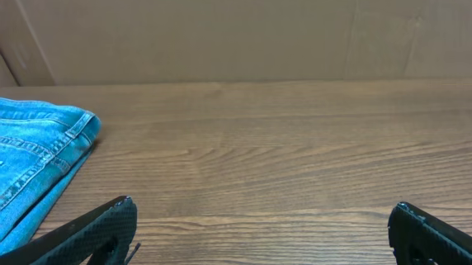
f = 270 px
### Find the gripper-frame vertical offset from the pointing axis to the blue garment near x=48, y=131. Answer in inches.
Down: 3.7 in

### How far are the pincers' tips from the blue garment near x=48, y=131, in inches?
About 14.5 in

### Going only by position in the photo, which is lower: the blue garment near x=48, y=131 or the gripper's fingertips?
The gripper's fingertips

